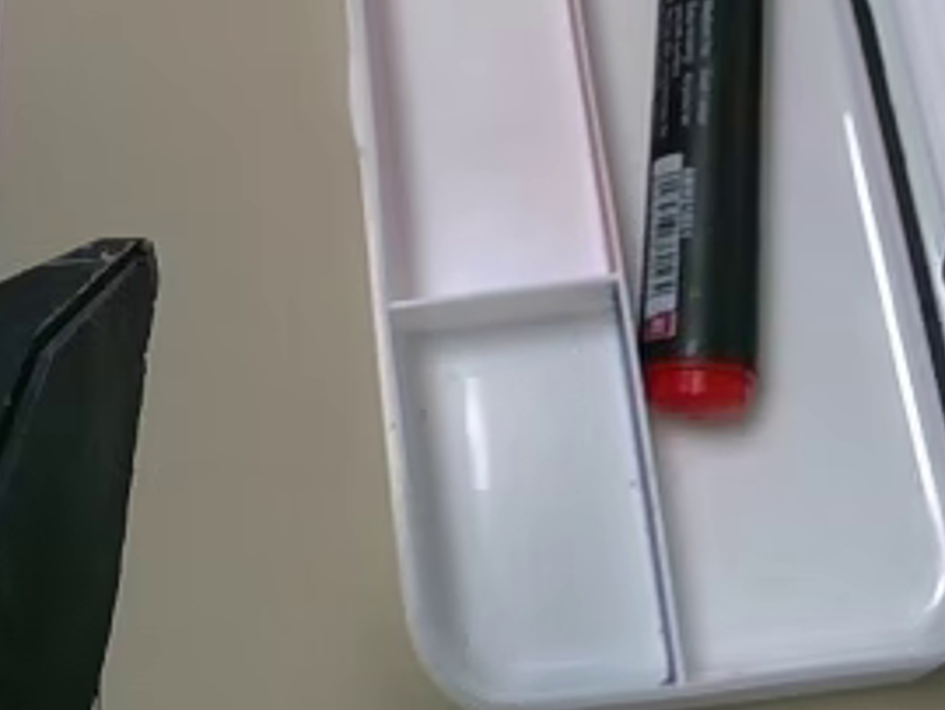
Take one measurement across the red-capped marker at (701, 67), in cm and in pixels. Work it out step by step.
Real size ≈ 1.7 cm
Edges: (656, 66), (761, 69)
Apparent size = √((761 - 656)² + (69 - 66)²) = 105 px
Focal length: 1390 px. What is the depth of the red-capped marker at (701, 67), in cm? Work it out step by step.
Distance from the camera = focal length · real size / apparent size = 1390 · 1.7 / 105 = 22.5 cm
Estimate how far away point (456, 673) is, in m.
0.207
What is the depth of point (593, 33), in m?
0.239
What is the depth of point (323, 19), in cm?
24.9
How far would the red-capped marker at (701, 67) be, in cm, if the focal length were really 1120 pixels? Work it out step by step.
Distance from the camera = focal length · real size / apparent size = 1120 · 1.7 / 105 = 18.1 cm
